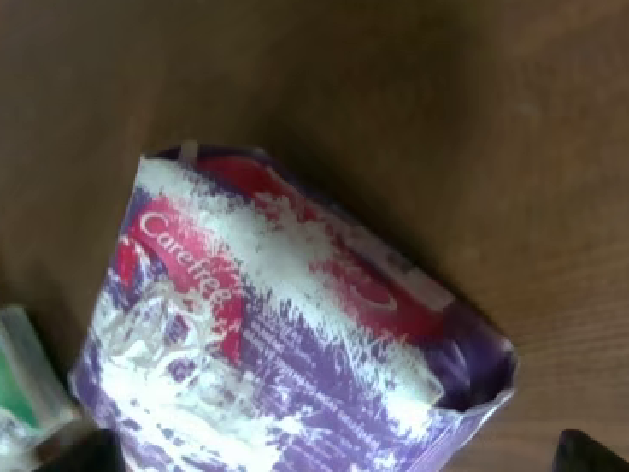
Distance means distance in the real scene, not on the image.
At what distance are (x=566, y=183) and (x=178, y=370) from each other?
129 mm

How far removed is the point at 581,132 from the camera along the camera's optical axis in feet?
0.53

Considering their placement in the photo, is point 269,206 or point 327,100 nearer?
point 269,206

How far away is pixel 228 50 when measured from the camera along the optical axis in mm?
222

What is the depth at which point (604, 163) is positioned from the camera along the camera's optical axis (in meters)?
0.16

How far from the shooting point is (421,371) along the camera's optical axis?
138 mm

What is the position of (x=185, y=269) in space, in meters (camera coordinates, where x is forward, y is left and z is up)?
(0.162, 0.037, -0.010)

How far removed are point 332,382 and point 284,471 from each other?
1.36 inches

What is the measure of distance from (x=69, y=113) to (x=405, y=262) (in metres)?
0.20

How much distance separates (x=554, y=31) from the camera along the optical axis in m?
0.16

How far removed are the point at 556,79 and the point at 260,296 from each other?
0.11m

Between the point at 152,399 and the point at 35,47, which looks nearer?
the point at 152,399

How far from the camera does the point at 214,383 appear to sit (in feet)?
0.53

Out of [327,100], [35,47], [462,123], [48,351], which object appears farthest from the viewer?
[48,351]

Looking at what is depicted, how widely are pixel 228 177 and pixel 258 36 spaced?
0.08 metres

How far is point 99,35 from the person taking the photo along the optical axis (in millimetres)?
259

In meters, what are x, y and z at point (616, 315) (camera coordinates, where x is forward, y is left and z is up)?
(0.164, -0.091, -0.024)

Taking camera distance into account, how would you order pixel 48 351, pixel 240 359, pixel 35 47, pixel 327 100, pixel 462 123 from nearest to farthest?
pixel 240 359
pixel 462 123
pixel 327 100
pixel 35 47
pixel 48 351

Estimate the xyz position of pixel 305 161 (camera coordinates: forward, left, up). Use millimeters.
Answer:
(212, 3, 28)

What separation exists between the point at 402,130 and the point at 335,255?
0.06m

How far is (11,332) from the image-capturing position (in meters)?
0.31

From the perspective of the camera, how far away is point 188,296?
16.2cm

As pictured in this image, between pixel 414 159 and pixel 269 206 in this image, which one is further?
pixel 414 159
